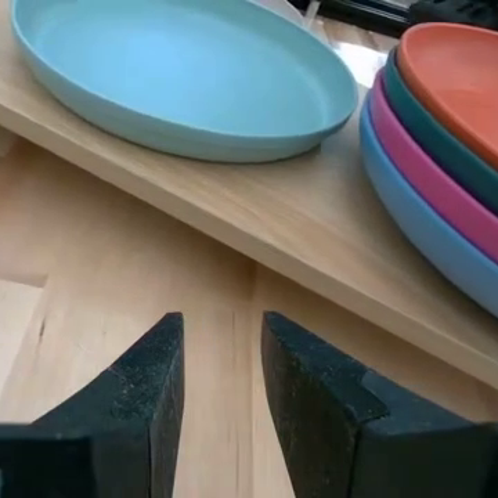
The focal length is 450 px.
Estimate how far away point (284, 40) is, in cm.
27.9
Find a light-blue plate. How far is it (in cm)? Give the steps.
Location: (198, 76)
Endpoints: (39, 80), (353, 80)
Span in pixels = 353 - 39 = 314 px
Physical span ~ 16.5 cm
Depth = focal length * physical span / span in pixels = 450 * 16.5 / 314 = 23.6 cm
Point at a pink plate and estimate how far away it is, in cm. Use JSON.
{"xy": [494, 237], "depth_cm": 13.8}
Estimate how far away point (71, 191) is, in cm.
24.1
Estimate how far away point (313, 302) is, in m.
0.227
